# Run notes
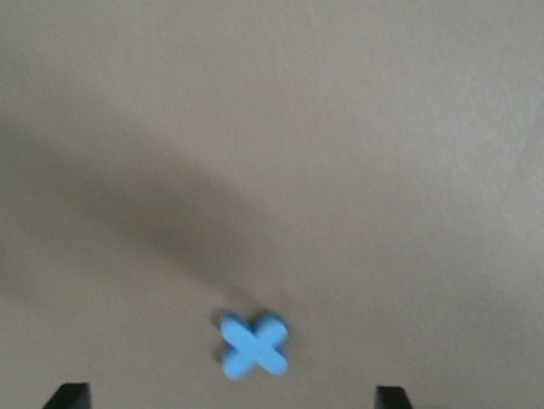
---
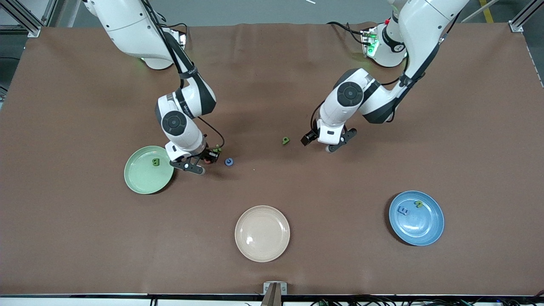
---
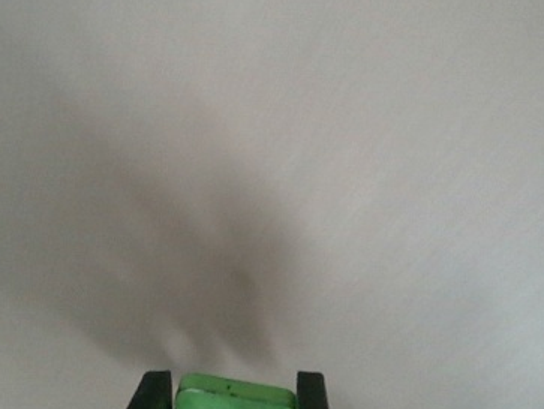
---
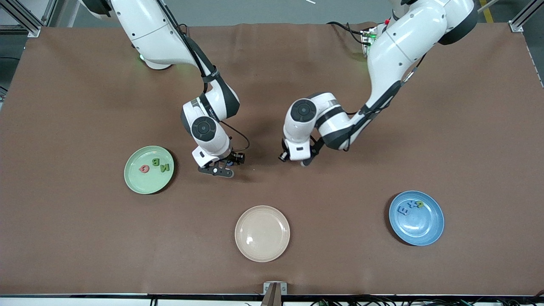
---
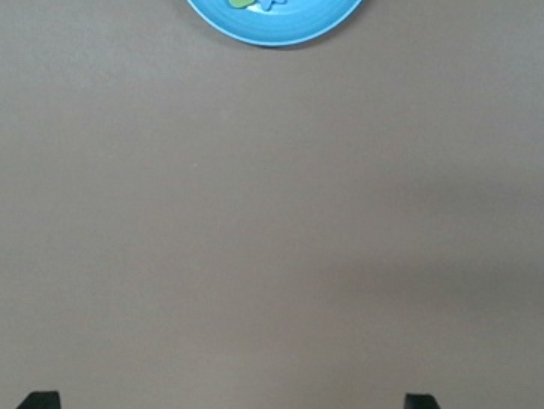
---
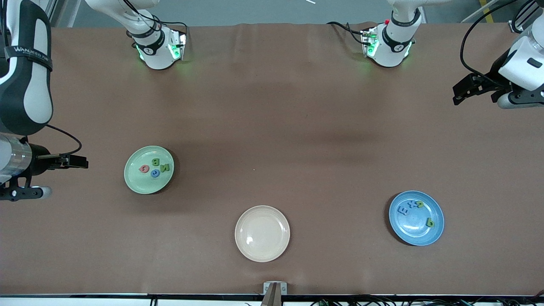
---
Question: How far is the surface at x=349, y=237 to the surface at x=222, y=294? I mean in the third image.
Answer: 4.2 cm

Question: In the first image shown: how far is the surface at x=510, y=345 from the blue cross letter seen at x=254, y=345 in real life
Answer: They're about 10.4 cm apart.

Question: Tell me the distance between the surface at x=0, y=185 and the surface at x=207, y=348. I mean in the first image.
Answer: Roughly 9.6 cm.

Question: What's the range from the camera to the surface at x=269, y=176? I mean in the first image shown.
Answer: I'd estimate 20.6 cm.

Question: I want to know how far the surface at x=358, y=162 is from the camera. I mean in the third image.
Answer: 17.1 cm.

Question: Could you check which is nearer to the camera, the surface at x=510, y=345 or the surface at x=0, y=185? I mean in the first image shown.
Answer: Closer: the surface at x=0, y=185

